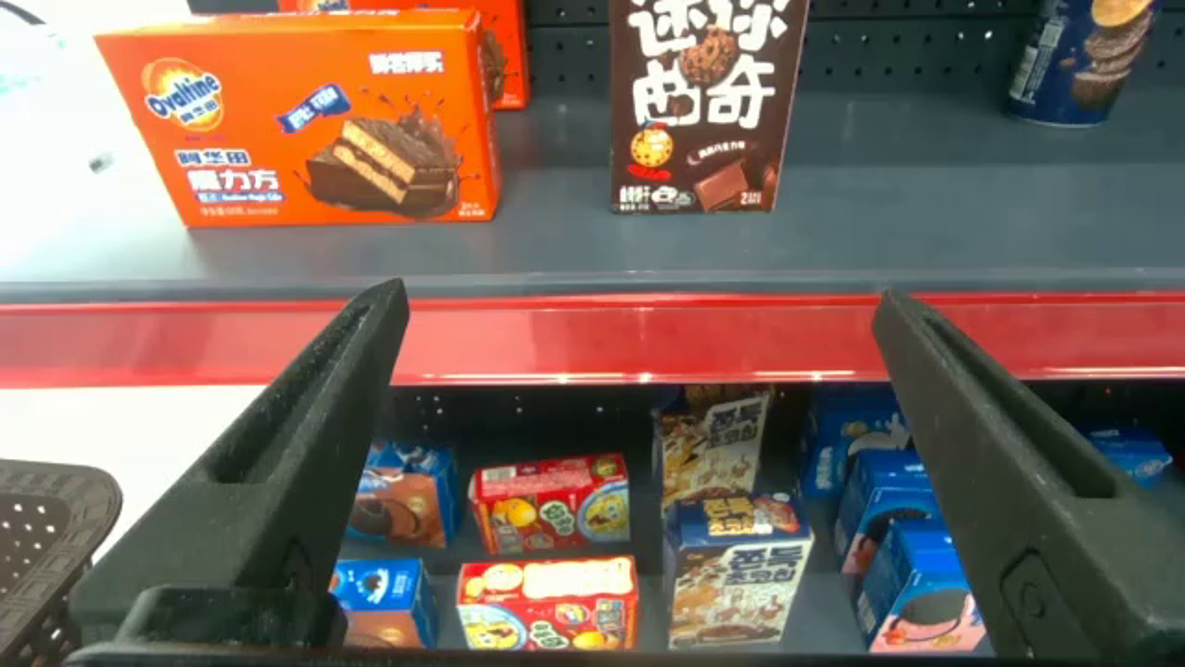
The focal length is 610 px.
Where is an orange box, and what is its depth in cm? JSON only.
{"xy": [315, 119], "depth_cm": 29.4}
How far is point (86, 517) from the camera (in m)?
0.249
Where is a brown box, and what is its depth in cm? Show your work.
Position in the image: (706, 54)
Edges: (611, 106), (789, 106)
Size in pixels = 789 - 611 = 178 px
Real size ≈ 8.9 cm
Distance = focal length * real size / size in pixels = 610 * 8.9 / 178 = 30.5 cm
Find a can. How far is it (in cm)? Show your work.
Position in the image: (1087, 37)
Edges: (1031, 35), (1129, 75)
Size in pixels = sqrt((1129 - 1031)^2 + (75 - 35)^2) = 106 px
Real size ≈ 7.1 cm
Distance = focal length * real size / size in pixels = 610 * 7.1 / 106 = 40.9 cm
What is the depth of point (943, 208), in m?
0.343
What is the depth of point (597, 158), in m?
0.394
